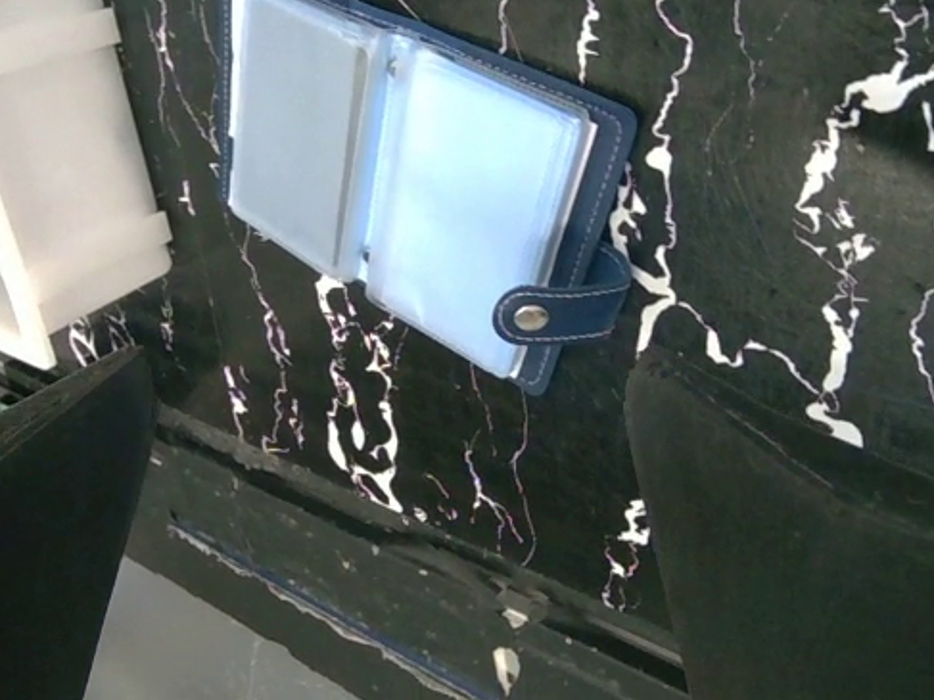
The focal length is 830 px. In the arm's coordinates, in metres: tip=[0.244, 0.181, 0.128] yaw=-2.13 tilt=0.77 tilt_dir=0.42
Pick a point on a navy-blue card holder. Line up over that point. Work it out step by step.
Navy-blue card holder: at (422, 163)
Spot straight below the gripper: (646, 173)
Offset right in the picture: about -0.068 m
Offset up in the picture: about -0.010 m
Picture right, in the arm's axes = (cos(yaw), sin(yaw)) = (cos(-2.13), sin(-2.13)) = (-0.531, -0.848)
Picture up, in the arm's axes = (-sin(yaw), cos(yaw)) = (0.848, -0.531)
Move = offset right * picture right + offset up * picture up = -0.068 * (-0.531, -0.848) + (-0.010) * (0.848, -0.531) = (0.028, 0.063) m
New position = tip + move = (0.244, 0.181) + (0.028, 0.063) = (0.272, 0.244) m
Distance to move = sqrt(0.028^2 + 0.063^2) = 0.069 m
Already lined up (within 0.02 m)? 0.069 >= 0.02, so no
